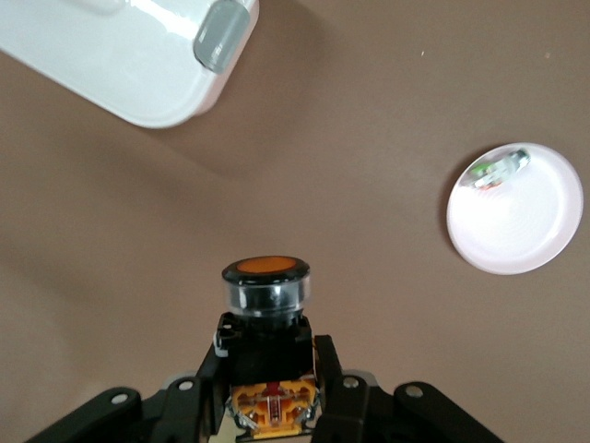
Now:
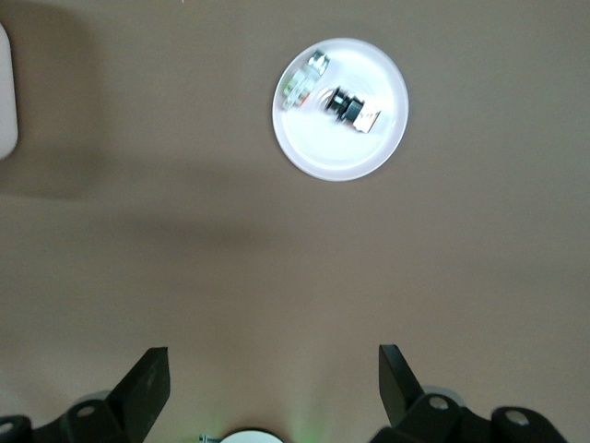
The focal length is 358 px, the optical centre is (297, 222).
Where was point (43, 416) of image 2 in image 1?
[83, 365]
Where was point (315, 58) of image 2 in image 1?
[519, 155]
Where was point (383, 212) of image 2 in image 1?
[504, 312]
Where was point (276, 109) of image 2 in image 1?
[458, 183]
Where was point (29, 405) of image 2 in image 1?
[76, 349]
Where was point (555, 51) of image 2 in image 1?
out of view
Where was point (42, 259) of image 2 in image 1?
[170, 218]
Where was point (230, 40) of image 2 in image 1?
[448, 105]
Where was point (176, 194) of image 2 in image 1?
[328, 214]
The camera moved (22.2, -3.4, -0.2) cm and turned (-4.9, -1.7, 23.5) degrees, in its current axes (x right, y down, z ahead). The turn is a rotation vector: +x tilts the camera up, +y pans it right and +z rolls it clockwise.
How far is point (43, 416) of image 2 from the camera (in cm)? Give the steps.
In image 1: (83, 365)
Lens distortion: small
With the camera's turn undone = (83, 365) rotated by (4.9, 1.7, -23.5) degrees = (169, 396)
Shift in x = 169 - 43 = 126 px
Pixels from centre = 169 - 297 = -128 px
Depth = (focal length * move right - pixels from centre * move ahead) / shift = (358 * 22.2 - (-128) * (-0.2)) / 126 = (7947.6 - 25.6) / 126 = 7922 / 126 = 62.9 cm
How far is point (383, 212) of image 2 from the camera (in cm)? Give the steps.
In image 1: (504, 312)
Lens distortion: small
With the camera's turn undone = (504, 312) rotated by (4.9, 1.7, -23.5) degrees = (529, 190)
Shift in x = 529 - 383 = 146 px
Pixels from centre = 529 - 297 = 232 px
Depth = (focal length * move right - pixels from centre * move ahead) / shift = (358 * 22.2 - 232 * (-0.2)) / 146 = (7947.6 - (-46.4)) / 146 = 7994 / 146 = 54.8 cm
